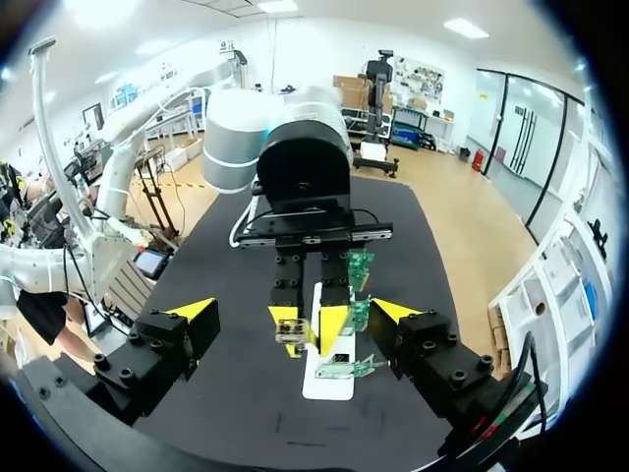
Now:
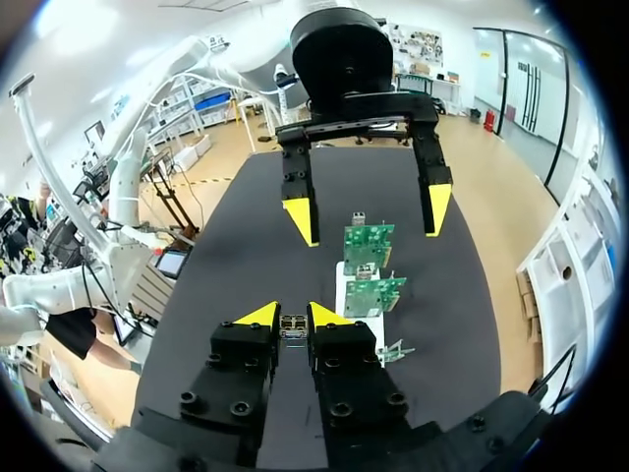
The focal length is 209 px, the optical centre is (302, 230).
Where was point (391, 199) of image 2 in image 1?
hidden
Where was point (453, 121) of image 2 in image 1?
[442, 158]
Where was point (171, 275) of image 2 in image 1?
[148, 275]
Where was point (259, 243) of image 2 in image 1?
[244, 255]
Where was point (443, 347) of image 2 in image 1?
hidden
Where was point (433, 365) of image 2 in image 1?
[401, 383]
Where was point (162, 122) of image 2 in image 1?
[159, 118]
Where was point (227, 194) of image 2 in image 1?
[215, 204]
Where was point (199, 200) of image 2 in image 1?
[182, 203]
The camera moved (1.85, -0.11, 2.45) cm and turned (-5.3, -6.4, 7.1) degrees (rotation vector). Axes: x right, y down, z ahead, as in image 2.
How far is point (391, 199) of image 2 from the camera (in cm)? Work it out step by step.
Match in image 1: hidden, so can't triangulate
Depth ≈ 47.9 cm
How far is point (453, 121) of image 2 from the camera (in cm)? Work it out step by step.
Match in image 1: (442, 158)
Lens distortion: too large to triangulate
Depth ≈ 257.9 cm
